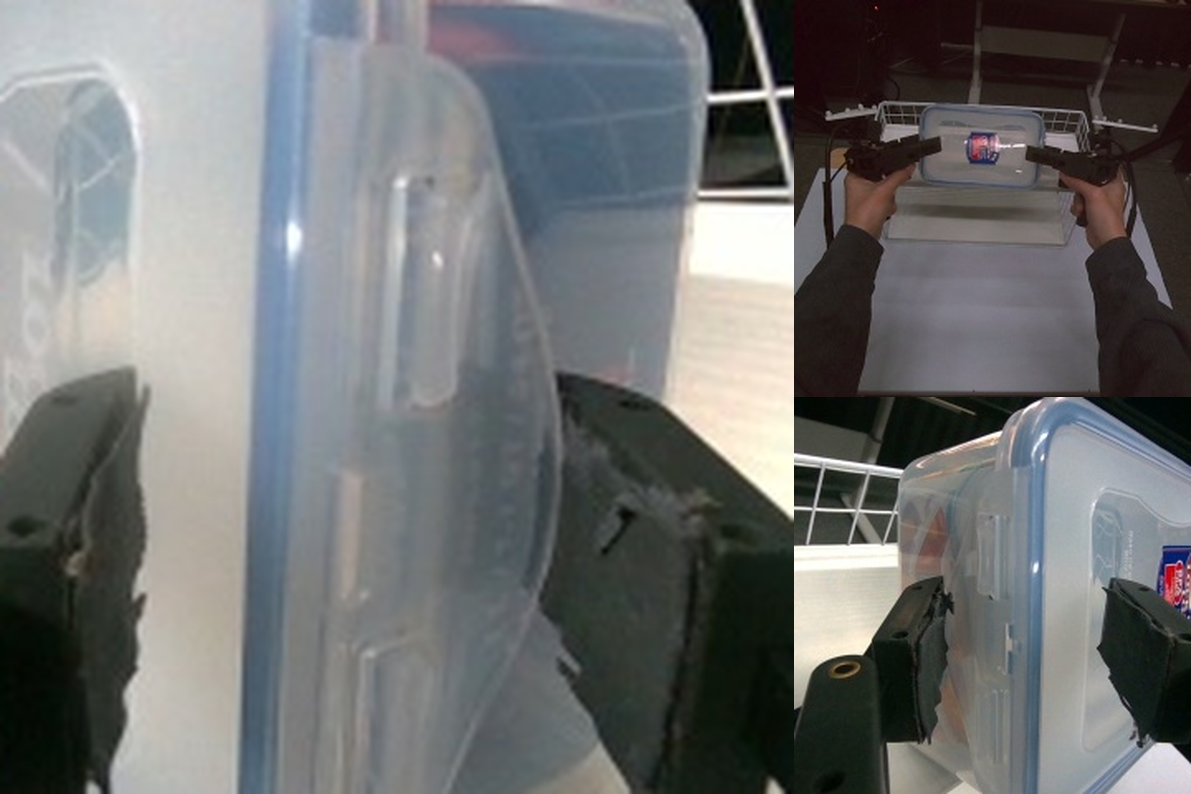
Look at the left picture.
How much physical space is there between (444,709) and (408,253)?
0.164 feet

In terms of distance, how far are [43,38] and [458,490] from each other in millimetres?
85

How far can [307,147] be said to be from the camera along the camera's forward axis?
81 millimetres

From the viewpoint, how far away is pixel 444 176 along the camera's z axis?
0.284 ft

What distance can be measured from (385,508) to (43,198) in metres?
0.081

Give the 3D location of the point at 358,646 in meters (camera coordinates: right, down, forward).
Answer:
(-0.004, 0.023, 0.093)

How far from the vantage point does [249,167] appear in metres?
0.086

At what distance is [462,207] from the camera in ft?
0.290

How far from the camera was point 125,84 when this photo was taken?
105mm

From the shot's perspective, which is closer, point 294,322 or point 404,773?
point 294,322

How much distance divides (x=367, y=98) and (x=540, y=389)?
3.4cm

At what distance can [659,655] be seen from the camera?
8.1 centimetres

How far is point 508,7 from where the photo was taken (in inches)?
4.19

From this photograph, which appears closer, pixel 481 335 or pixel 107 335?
pixel 481 335

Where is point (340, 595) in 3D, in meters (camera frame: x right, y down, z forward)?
(-0.005, 0.018, 0.090)

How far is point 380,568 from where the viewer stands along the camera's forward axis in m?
0.092

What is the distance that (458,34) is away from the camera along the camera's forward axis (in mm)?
102

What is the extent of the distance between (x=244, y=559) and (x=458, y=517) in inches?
0.83

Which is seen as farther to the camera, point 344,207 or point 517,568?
point 517,568

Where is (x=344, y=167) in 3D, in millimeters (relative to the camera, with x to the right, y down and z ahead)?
(-5, -19, 82)
